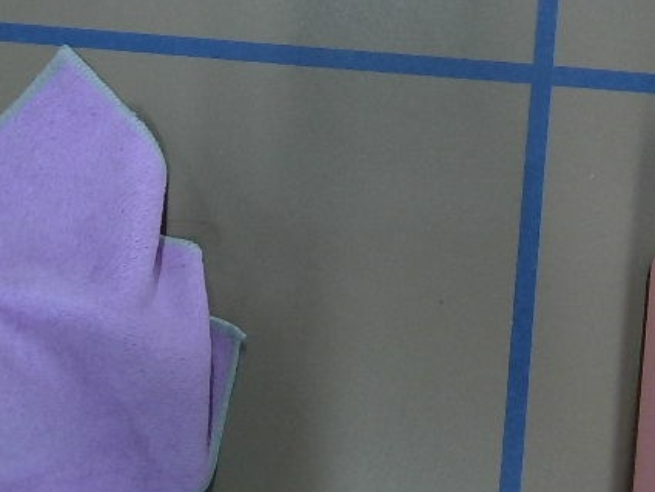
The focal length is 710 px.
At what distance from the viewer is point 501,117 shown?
358 mm

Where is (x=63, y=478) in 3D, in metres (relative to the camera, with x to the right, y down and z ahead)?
(-0.130, 0.114, 0.350)

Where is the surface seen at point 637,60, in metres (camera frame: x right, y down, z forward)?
(0.155, -0.093, 0.358)

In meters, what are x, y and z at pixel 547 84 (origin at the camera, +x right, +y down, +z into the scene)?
(0.110, -0.081, 0.358)

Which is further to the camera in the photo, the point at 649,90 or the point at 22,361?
the point at 649,90

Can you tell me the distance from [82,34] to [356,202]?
0.167 meters

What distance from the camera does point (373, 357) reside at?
0.353m

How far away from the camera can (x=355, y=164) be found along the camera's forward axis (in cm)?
35.8

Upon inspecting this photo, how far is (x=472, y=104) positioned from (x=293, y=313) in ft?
0.454

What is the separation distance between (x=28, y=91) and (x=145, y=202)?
3.71 inches

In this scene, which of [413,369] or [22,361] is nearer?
[22,361]

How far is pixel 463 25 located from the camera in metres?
0.361

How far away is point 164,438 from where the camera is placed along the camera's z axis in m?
0.334

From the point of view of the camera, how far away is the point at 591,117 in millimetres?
357

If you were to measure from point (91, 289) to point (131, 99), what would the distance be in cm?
10.4

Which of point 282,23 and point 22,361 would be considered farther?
point 282,23

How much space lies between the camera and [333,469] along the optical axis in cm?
35.1

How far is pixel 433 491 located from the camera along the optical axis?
1.145ft

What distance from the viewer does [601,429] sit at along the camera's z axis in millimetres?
348

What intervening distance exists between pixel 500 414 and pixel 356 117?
6.37 inches

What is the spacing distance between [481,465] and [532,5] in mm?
230
